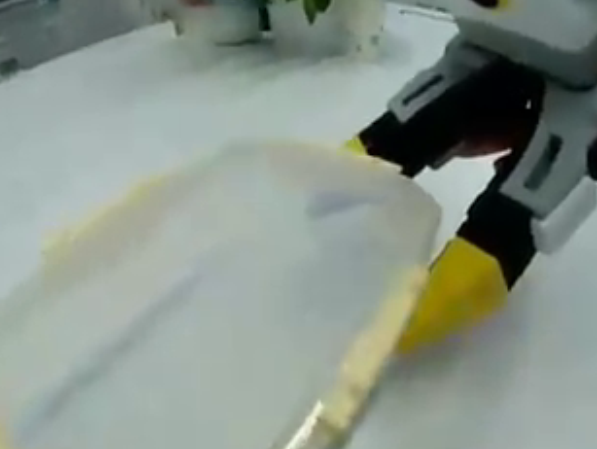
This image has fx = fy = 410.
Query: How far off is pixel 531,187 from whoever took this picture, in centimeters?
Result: That's 13.5 centimeters.
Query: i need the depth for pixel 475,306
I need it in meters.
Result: 0.136 meters.
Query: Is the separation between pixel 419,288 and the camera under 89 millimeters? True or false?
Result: False.
